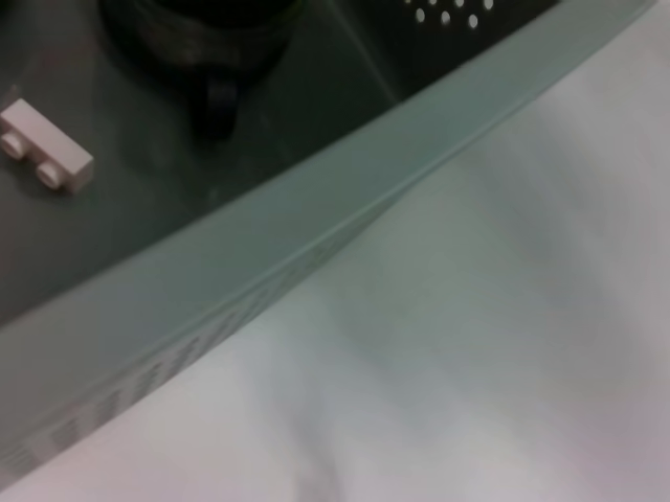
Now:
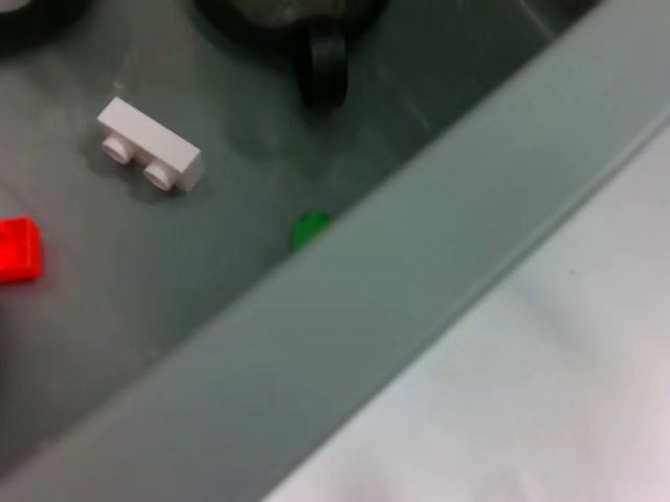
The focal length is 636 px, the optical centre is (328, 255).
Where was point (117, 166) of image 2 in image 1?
[10, 162]
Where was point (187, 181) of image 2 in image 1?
[76, 183]
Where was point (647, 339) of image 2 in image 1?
[450, 366]
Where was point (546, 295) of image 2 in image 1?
[377, 322]
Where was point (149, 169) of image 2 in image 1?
[41, 167]
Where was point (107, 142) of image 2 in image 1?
[5, 137]
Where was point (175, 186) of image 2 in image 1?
[63, 186]
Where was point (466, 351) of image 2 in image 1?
[307, 362]
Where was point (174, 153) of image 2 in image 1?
[68, 156]
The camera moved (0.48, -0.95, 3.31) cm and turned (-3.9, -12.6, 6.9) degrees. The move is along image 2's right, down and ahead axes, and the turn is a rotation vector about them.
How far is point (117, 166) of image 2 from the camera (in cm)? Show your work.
Match in image 1: (10, 162)
Lens distortion: small
Corrected for the turn = (10, 162) rotated by (3.9, 12.6, -6.9) degrees = (157, 155)
Parallax in x = 157 - 117 = 40 px
Pixels from centre = 157 - 328 = -171 px
Depth = (focal length × move right - pixels from centre × move ahead) / parallax = (636 × 0.48 - (-171) × 3.31) / 40 = (305.28 - (-566.01)) / 40 = 871.29 / 40 = 21.8 cm
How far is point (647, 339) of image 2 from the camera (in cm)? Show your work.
Match in image 1: (450, 366)
Lens distortion: small
Corrected for the turn = (450, 366) rotated by (3.9, 12.6, -6.9) degrees = (613, 303)
Parallax in y = 303 - 339 = -36 px
Pixels from centre = 303 - 255 = 48 px
Depth = (focal length × move down - pixels from centre × move ahead) / parallax = (636 × (-0.95) - 48 × 3.31) / (-36) = (-604.2 - 158.88) / (-36) = -763.08 / (-36) = 21.2 cm
